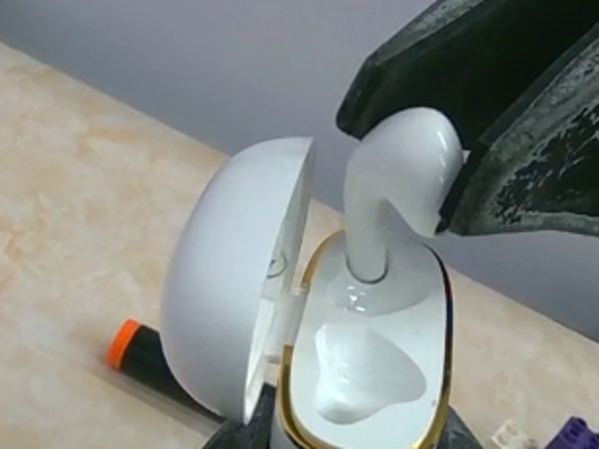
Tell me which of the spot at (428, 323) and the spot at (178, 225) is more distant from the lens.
Looking at the spot at (428, 323) and the spot at (178, 225), the one further back is the spot at (178, 225).
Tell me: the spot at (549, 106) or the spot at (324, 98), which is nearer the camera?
Of the spot at (549, 106) and the spot at (324, 98), the shallower in depth is the spot at (549, 106).
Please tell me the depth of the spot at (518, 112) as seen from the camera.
The picture puts the spot at (518, 112) at a depth of 0.116 m.
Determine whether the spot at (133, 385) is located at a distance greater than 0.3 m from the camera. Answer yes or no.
yes
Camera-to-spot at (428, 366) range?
The range from the camera to the spot at (428, 366) is 0.112 m.
